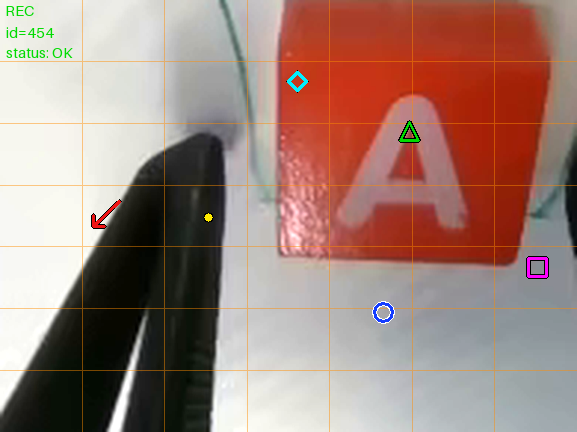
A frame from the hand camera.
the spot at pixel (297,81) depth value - 4.1 in
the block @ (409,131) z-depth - 4.2 in
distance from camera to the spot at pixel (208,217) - 4.3 in
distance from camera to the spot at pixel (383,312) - 5.6 in
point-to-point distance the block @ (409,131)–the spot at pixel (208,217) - 1.0 in
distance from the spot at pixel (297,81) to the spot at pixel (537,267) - 2.0 in
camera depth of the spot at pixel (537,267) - 5.4 in
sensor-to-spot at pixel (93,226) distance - 5.4 in
